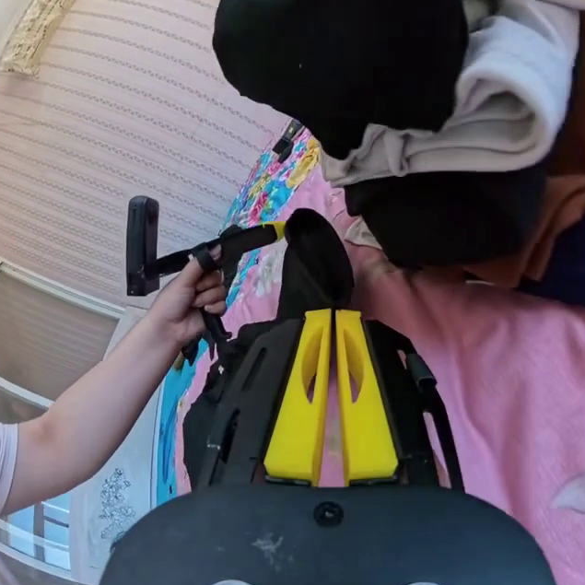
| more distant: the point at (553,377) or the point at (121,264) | the point at (121,264) |
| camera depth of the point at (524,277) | 0.098m |
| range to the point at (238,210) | 1.197m |
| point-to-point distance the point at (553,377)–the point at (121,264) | 2.094m |
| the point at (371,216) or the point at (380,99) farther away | the point at (371,216) |
